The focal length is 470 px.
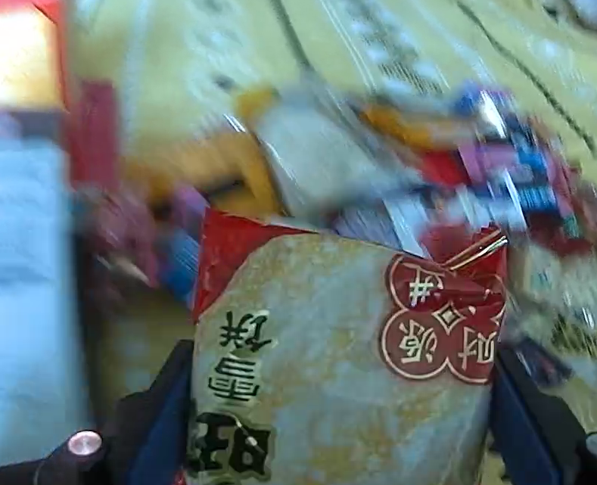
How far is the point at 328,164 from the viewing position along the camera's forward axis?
280 mm

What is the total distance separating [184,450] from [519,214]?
0.290 m

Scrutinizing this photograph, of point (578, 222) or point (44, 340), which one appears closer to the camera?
point (44, 340)

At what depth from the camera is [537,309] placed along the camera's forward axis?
274 mm

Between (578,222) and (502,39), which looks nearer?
(578,222)

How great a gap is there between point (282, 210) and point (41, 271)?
17.6 cm

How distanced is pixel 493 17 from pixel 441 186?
54.4 cm

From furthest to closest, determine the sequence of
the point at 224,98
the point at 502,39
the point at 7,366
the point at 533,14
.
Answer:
the point at 533,14
the point at 502,39
the point at 224,98
the point at 7,366

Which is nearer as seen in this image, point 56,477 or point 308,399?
point 56,477

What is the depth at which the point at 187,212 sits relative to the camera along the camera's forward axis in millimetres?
246

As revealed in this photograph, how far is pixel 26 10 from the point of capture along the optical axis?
7.97 inches

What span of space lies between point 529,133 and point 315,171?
0.705 ft

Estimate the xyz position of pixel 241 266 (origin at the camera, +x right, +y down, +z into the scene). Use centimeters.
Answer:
(-1.4, 0.6, 11.2)

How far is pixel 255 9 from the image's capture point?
56.1cm

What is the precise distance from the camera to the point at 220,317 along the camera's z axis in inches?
4.21

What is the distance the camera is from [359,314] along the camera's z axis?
106mm

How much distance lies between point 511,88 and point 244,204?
1.449 feet

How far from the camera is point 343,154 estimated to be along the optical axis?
11.15 inches

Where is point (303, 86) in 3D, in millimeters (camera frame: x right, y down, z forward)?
(2, -101, 289)

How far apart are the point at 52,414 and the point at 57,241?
0.058m

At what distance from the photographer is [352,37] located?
21.60 inches

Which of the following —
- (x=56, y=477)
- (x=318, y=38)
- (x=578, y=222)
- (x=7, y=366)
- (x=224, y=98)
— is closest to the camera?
(x=56, y=477)

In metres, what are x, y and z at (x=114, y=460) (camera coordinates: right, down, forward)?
(-0.033, 0.038, 0.071)
